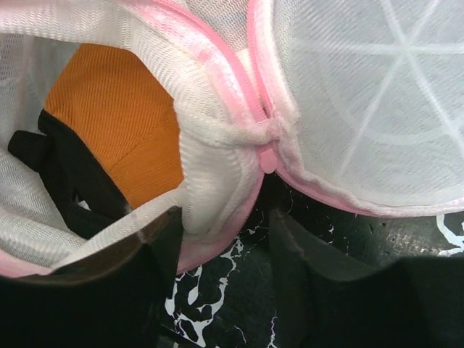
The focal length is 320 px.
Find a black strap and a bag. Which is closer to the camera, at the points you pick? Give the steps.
Black strap: at (55, 154), depth ≈ 18.8 cm
Bag: at (373, 98), depth ≈ 14.9 cm
Comparison: 14.9 < 18.8
Answer: bag
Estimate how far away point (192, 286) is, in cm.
21.8
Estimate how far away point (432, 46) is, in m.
0.152
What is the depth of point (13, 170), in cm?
17.2
